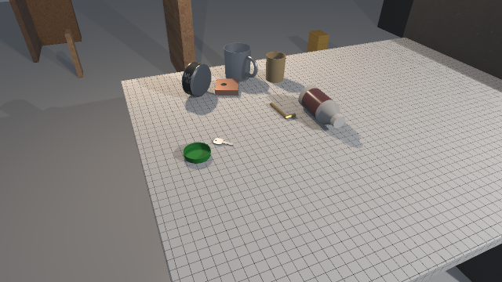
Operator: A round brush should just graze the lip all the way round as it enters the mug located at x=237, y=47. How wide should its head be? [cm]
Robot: 7.3 cm
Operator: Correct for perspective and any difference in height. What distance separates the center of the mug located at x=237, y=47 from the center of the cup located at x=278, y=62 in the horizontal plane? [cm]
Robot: 10.7 cm
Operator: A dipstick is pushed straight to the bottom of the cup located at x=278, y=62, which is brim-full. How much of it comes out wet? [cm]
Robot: 6.8 cm
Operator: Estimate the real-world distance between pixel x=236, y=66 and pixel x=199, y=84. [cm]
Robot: 13.0 cm
